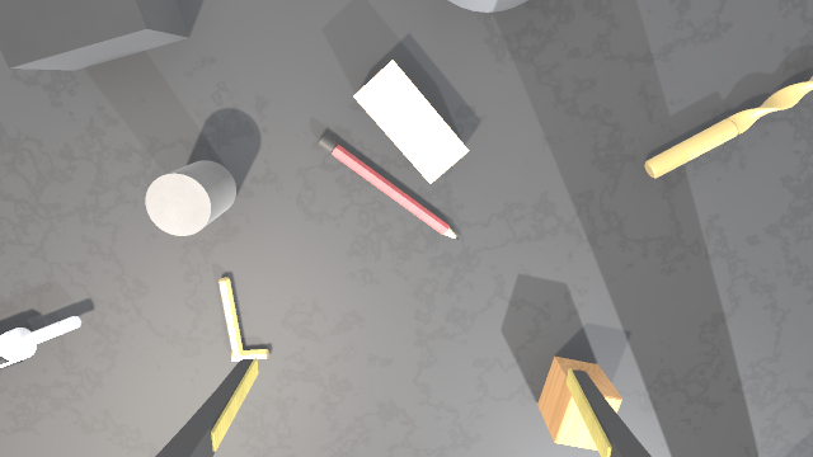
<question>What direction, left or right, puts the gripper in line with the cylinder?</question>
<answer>left</answer>
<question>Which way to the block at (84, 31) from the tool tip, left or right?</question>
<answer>left</answer>
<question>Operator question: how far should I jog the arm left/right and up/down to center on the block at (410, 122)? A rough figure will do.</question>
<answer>left 0 cm; up 5 cm</answer>
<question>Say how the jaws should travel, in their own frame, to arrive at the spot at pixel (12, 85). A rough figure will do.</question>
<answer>left 23 cm; up 7 cm; forward 18 cm</answer>
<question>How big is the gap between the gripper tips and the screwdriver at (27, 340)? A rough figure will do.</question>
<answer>approx. 31 cm</answer>
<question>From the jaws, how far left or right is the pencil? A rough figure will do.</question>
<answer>left 2 cm</answer>
